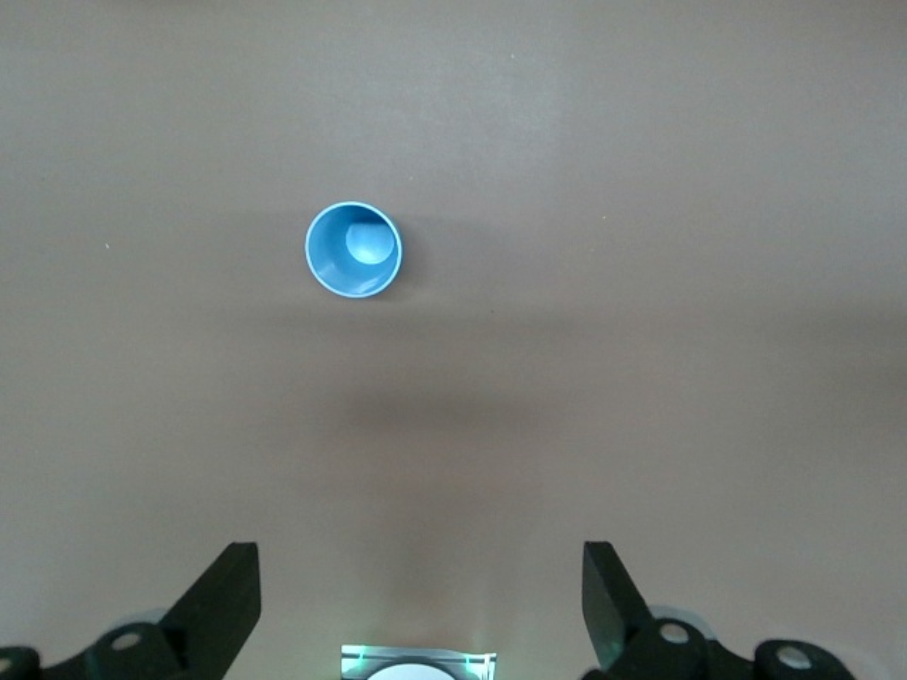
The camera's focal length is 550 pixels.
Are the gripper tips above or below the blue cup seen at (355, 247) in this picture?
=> below
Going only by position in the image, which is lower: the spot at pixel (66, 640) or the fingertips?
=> the spot at pixel (66, 640)
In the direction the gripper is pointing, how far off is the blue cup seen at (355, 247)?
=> roughly 0.400 m
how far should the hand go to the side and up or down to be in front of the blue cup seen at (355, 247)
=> 0.094 m left and 0.127 m up
